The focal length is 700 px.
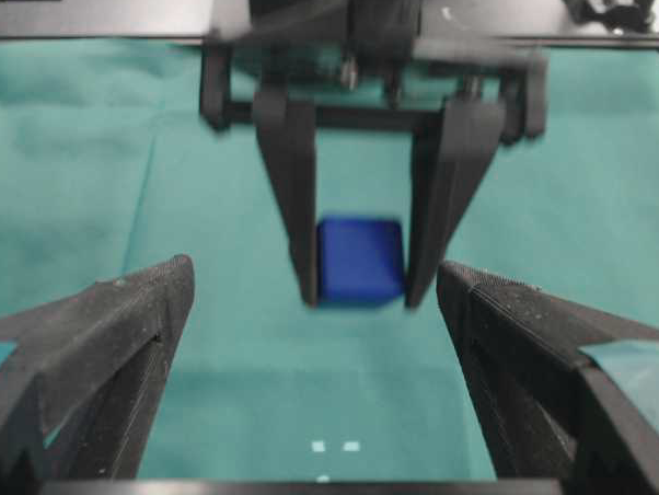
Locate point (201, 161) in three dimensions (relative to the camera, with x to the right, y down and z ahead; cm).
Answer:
(-10.5, -7.1, 57.3)

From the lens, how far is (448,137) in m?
0.21

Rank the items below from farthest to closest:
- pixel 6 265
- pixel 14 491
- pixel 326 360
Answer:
1. pixel 6 265
2. pixel 326 360
3. pixel 14 491

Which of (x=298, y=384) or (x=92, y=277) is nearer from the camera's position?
(x=298, y=384)

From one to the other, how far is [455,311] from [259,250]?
371 millimetres

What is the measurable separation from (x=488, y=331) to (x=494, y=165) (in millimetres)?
461

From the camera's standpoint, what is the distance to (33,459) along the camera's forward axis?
0.09m

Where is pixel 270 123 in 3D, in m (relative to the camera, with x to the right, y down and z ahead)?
(-0.018, -0.038, 0.214)

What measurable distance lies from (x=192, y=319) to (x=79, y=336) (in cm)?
38.4

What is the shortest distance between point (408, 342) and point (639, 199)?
234 millimetres

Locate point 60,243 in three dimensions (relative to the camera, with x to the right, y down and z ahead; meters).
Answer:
(-0.202, -0.003, 0.517)

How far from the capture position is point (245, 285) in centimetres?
49.7

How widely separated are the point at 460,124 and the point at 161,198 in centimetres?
37.7

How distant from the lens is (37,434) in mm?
87

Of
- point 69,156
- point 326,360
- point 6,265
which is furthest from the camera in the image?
point 69,156

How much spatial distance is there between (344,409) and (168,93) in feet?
1.12

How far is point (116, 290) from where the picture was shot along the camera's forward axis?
127mm

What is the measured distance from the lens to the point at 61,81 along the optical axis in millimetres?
629

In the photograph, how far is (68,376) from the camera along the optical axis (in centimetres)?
9.3

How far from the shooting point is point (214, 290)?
49.4 cm

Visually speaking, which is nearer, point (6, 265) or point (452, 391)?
point (452, 391)

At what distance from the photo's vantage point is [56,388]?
0.294 feet
